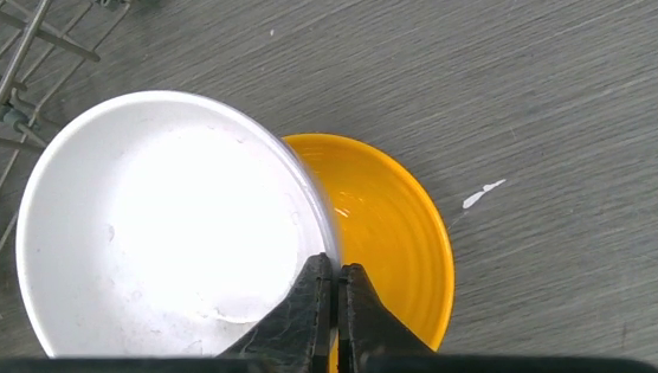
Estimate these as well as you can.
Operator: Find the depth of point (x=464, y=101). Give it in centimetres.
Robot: About 28.9 centimetres.
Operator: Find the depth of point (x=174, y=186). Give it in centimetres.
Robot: About 17.8 centimetres.
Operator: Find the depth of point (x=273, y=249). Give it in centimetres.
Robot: About 17.5 centimetres.
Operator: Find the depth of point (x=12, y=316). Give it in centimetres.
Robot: About 36.8 centimetres.
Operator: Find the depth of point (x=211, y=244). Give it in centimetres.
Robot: About 18.1 centimetres.
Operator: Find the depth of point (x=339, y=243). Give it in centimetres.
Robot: About 14.4 centimetres.
